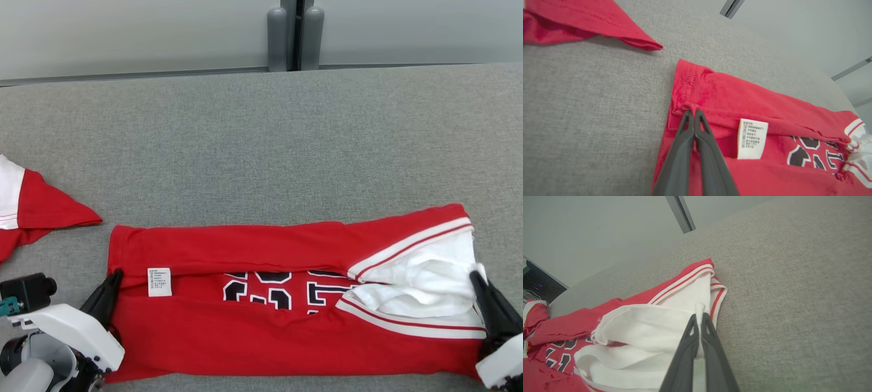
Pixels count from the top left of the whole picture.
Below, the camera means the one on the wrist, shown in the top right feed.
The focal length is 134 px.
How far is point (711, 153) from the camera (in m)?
0.07
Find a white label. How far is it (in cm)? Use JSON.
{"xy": [751, 139], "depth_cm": 11.2}
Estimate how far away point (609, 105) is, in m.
0.10
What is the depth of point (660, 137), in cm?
10.3
